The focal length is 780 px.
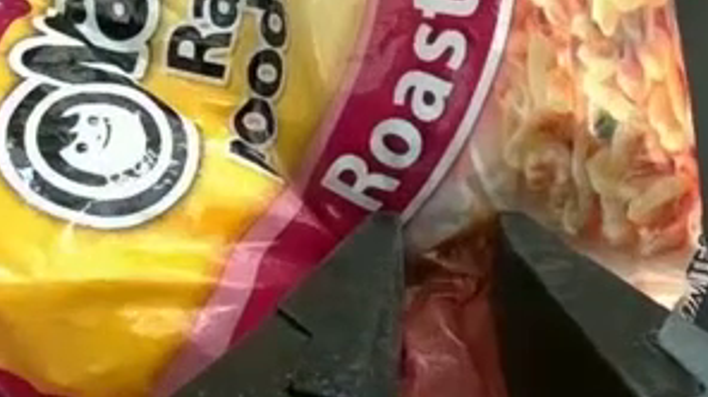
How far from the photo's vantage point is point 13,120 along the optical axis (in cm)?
8.8

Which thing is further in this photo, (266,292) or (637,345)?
(266,292)

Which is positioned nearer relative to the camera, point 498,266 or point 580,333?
point 580,333

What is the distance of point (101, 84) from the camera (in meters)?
0.094

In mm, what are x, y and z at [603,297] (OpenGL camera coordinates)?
(25, -10, -79)

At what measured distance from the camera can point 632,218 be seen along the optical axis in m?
0.101

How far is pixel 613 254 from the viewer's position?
0.333 feet

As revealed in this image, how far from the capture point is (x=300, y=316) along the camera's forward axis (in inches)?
3.02

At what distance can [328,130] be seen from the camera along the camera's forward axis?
9.9cm

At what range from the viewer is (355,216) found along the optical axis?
0.329 ft

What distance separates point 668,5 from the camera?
10.5cm

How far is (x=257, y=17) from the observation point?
0.328 ft

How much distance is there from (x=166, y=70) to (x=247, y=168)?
16 millimetres

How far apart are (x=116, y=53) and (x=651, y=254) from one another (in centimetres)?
7.3

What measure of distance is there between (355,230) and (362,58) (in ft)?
0.071

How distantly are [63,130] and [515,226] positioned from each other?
0.056m

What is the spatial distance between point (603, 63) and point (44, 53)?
0.229ft

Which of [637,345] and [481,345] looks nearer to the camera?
[637,345]

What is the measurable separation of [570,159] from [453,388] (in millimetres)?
32

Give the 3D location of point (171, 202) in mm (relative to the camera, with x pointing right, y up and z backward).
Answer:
(-21, 0, -91)

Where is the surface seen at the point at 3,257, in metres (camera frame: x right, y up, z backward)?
(-0.035, -0.006, -0.081)
